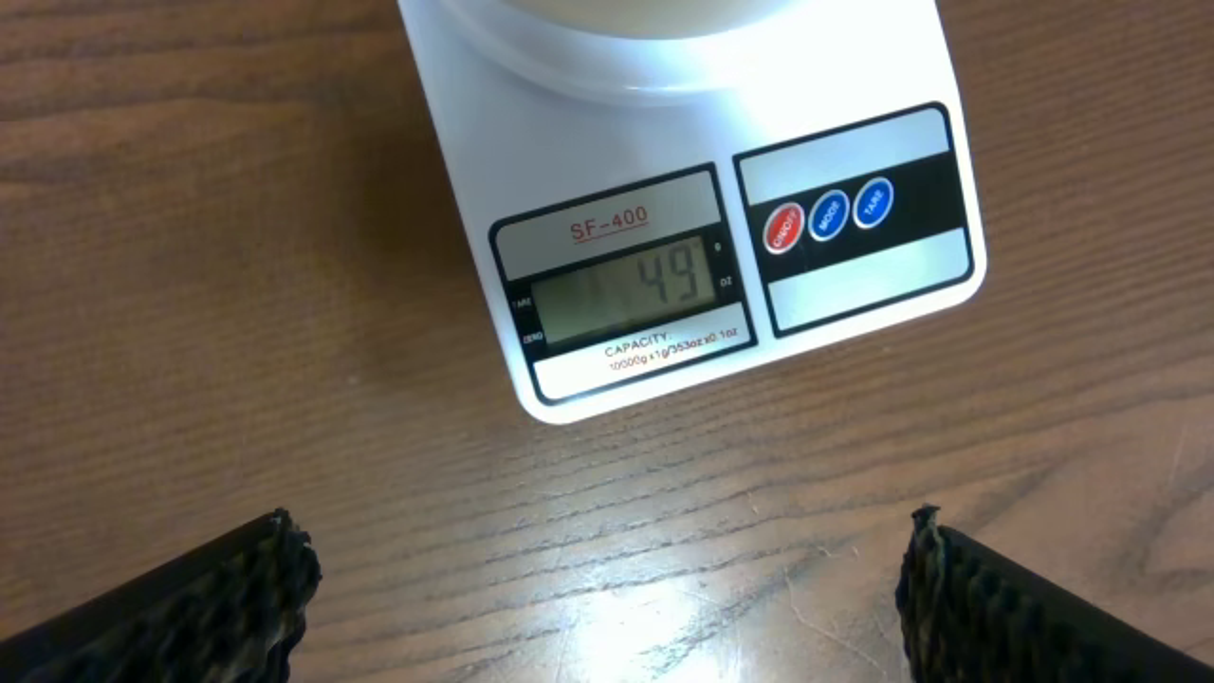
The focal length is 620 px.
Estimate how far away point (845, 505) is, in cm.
20.2
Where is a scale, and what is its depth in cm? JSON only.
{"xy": [714, 181], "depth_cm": 17.6}
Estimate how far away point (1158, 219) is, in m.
0.211
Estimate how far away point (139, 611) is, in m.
0.068
